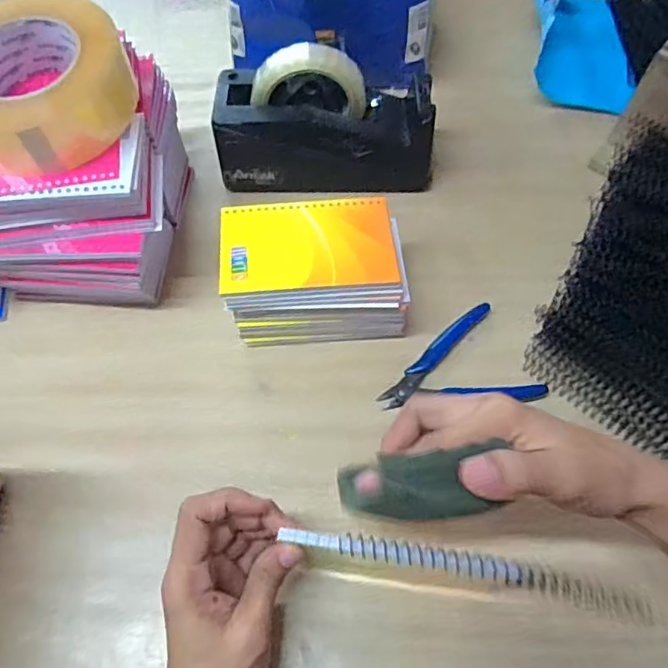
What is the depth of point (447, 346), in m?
0.455
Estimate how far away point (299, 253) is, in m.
0.432
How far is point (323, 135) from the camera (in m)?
0.497
